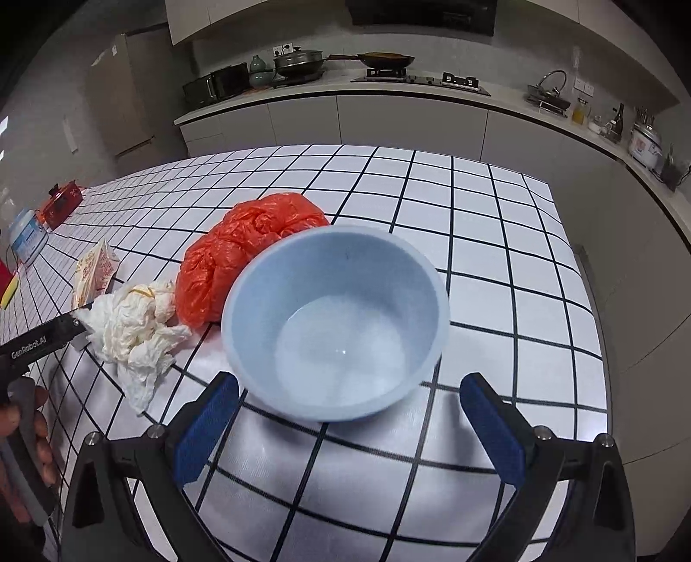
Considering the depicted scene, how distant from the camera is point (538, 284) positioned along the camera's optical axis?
15.2 cm

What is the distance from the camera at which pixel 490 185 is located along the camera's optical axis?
22.8 centimetres

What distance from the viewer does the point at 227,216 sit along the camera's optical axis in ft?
0.485

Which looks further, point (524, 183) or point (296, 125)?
point (296, 125)

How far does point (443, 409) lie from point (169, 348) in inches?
6.20

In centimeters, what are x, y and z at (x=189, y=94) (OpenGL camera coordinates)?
(-119.8, 154.1, -129.4)

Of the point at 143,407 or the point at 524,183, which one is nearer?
the point at 143,407

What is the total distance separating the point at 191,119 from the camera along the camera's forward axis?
4.483ft

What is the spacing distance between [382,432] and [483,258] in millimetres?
134

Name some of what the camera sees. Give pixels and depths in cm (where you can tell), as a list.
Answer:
- blue basin (337, 320): 14.7 cm
- carton (95, 273)
- tissue (134, 323): 12.1 cm
- bag (241, 250): 13.3 cm

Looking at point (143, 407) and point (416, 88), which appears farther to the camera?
point (416, 88)

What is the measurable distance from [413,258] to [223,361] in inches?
4.54

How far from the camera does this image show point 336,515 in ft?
0.288

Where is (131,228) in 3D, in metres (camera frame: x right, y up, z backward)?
(-0.288, 0.094, -0.257)

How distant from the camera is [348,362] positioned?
0.133 m

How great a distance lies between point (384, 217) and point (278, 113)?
1.503 m

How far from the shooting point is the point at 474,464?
9.5 centimetres

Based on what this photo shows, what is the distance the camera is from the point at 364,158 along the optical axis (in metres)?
0.271
